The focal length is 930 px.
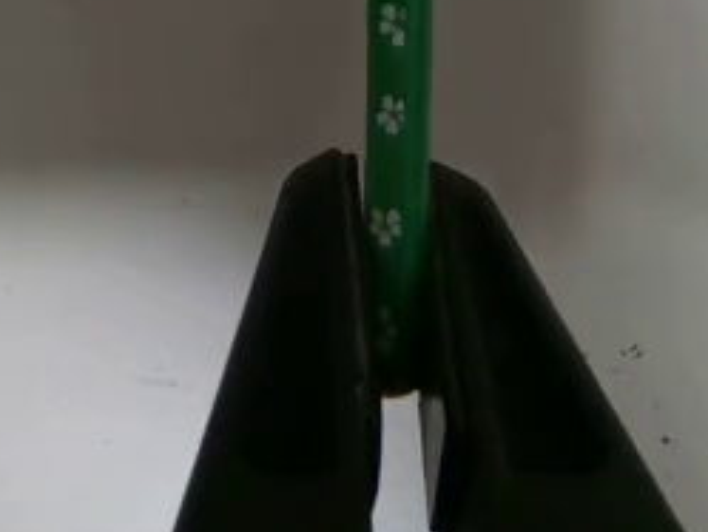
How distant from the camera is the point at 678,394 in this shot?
0.512 ft

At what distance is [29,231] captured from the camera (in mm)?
143

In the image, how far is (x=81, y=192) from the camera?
0.141 metres

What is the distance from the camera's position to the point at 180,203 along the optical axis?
142 millimetres

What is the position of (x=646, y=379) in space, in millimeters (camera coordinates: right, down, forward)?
(47, 18, 154)

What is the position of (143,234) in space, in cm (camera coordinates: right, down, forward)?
(-3.3, -0.5, 14.3)

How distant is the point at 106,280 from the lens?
0.145m

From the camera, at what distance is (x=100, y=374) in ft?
0.496

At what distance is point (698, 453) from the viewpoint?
16.1cm

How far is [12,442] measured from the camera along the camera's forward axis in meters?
0.155

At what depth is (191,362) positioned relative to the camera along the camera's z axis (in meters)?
0.150

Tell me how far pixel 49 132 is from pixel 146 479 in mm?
61

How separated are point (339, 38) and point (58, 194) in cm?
4.9

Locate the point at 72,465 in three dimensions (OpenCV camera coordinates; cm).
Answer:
(-4.8, 3.3, 15.7)
